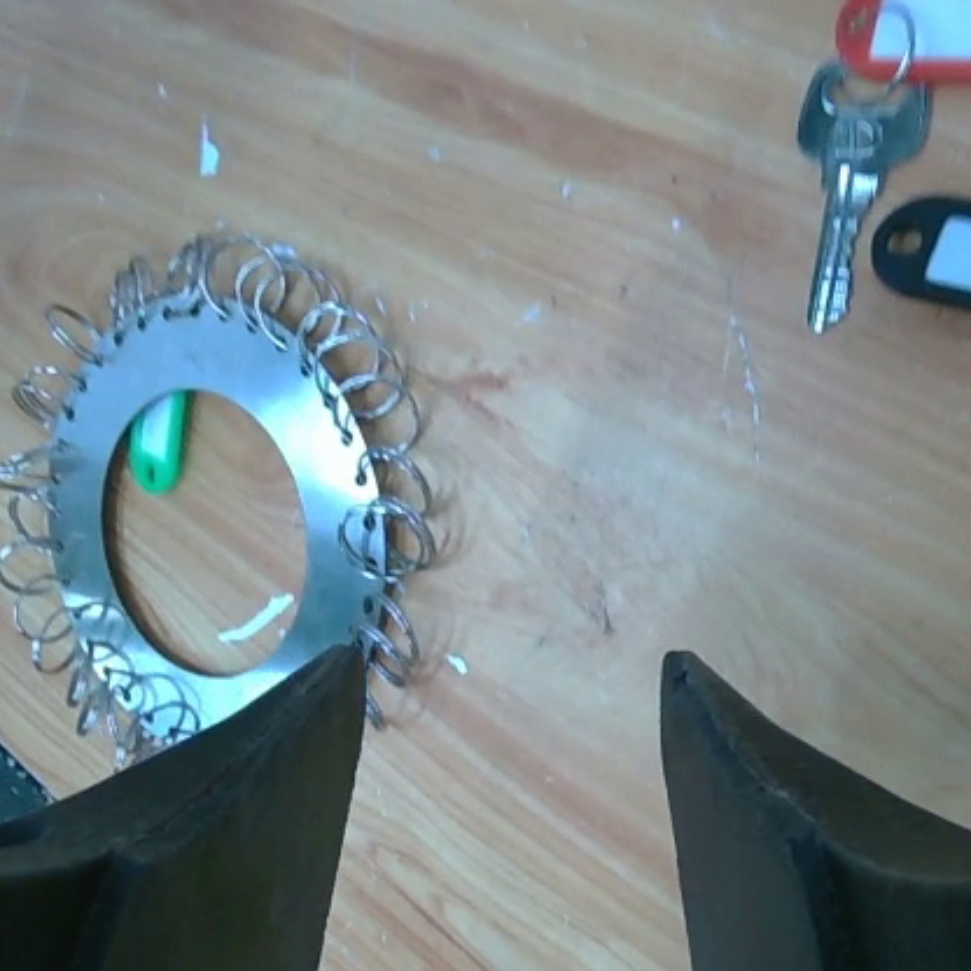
A tray lid slides in from the camera's right side. Which is hidden first: the green-tagged key at (159, 432) or the red-tagged key at (967, 40)?
Options: the green-tagged key | the red-tagged key
the red-tagged key
When packing items in order from the camera's right side to its left side, would the gripper be packed after the green-tagged key at (159, 432)?
Options: no | yes
no
If objects in the photo were listed from top to bottom, which of the red-tagged key at (967, 40) or the green-tagged key at (159, 432) would come earlier?
Options: the red-tagged key | the green-tagged key
the red-tagged key
